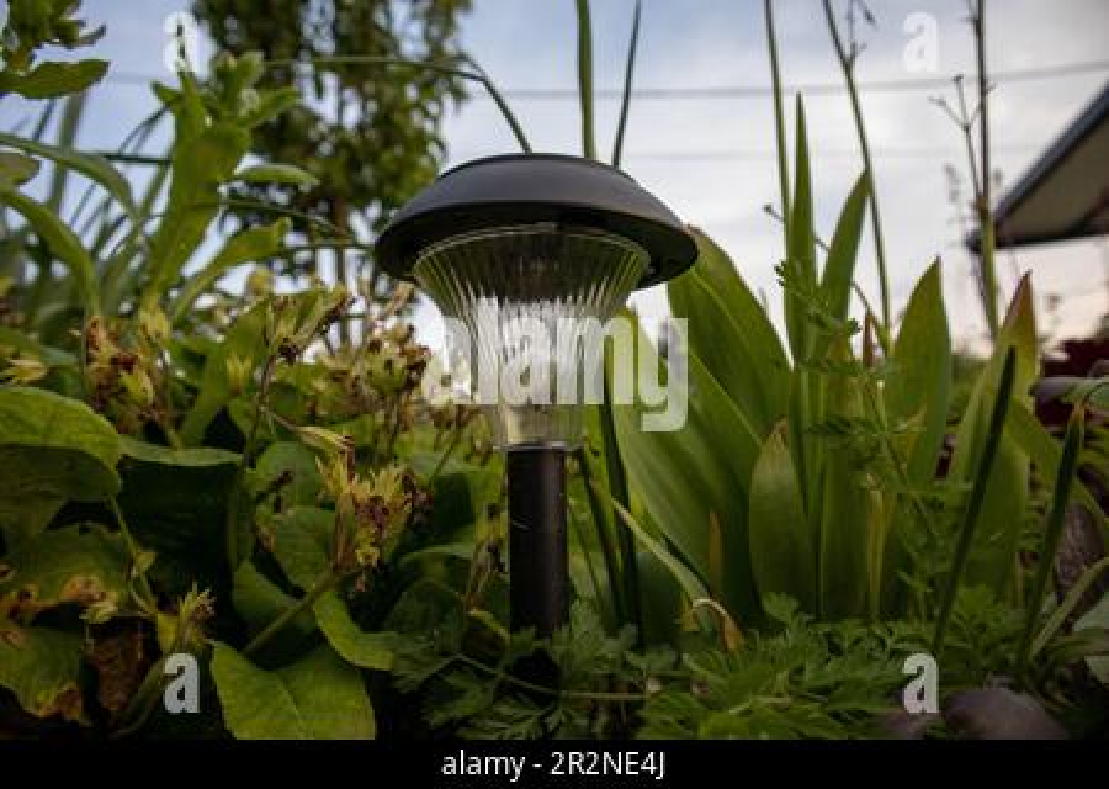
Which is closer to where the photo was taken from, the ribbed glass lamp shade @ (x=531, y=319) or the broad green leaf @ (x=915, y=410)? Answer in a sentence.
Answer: The ribbed glass lamp shade is closer.
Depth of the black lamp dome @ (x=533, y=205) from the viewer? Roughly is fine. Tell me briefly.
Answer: Maybe 41 centimeters.
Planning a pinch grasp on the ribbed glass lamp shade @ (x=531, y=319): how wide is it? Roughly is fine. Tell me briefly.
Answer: Probably around 9 centimeters.
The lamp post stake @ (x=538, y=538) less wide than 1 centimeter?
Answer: no
